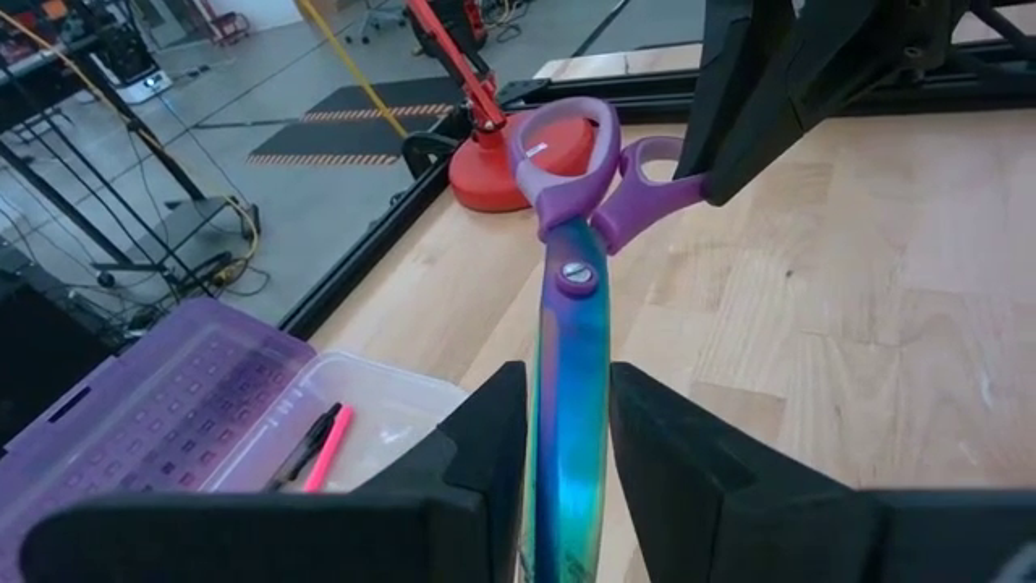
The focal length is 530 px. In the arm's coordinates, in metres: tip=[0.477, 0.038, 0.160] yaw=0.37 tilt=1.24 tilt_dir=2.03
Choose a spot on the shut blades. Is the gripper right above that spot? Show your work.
Shut blades: pixel (568, 436)
Where the gripper would land: (570, 387)
Error right in the picture ≈ 0.000 m
Error up in the picture ≈ -0.018 m
Picture right, in the arm's axes = (cos(yaw), sin(yaw)) = (cos(0.37), sin(0.37)) = (0.932, 0.362)
Picture up, in the arm's axes = (-sin(yaw), cos(yaw)) = (-0.362, 0.932)
Move = error right × picture right + error up × picture up = 0.000 × (0.932, 0.362) + (-0.018) × (-0.362, 0.932) = (0.007, -0.017) m
Goal = tip + move = (0.477, 0.038) + (0.007, -0.017) = (0.484, 0.021) m
Length of the move = √(0.007² + (-0.017)²) = 0.018 m
Lined up (within 0.02 m)? 0.018 < 0.02, so yes
